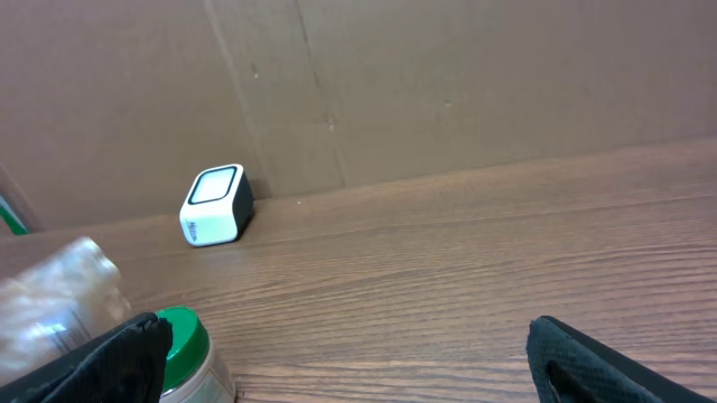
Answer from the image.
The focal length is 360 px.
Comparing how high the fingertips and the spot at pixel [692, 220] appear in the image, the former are lower.
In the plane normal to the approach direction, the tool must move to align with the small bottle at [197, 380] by 4.4 inches left and 6.0 inches down.
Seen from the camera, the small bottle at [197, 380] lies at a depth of 10.1 inches.
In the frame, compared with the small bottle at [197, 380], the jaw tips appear higher.
